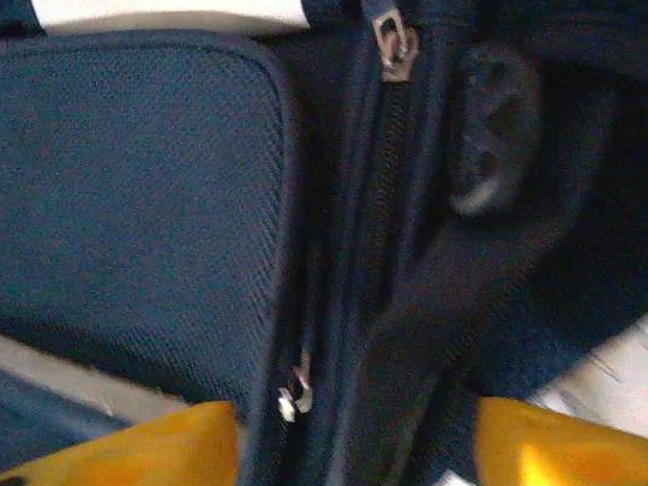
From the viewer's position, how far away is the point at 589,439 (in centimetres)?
6.9

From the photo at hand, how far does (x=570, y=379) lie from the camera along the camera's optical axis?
14.2 centimetres

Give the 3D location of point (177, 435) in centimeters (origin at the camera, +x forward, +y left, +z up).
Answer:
(7.7, 2.4, -3.1)

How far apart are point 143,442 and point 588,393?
12.9cm

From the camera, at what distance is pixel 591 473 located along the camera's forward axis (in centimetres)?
7.0

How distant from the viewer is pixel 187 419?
83 millimetres

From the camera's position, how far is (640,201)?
123mm

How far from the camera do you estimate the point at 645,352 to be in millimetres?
133

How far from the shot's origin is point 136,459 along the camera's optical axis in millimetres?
72

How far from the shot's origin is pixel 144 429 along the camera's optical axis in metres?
0.080

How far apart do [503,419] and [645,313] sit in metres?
0.080

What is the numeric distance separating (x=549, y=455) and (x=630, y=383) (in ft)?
0.301

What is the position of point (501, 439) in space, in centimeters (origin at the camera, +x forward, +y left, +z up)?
(7.7, -3.0, -3.3)

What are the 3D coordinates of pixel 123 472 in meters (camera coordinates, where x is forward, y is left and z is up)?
(0.073, 0.031, -0.035)

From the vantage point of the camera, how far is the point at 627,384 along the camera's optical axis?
135 mm
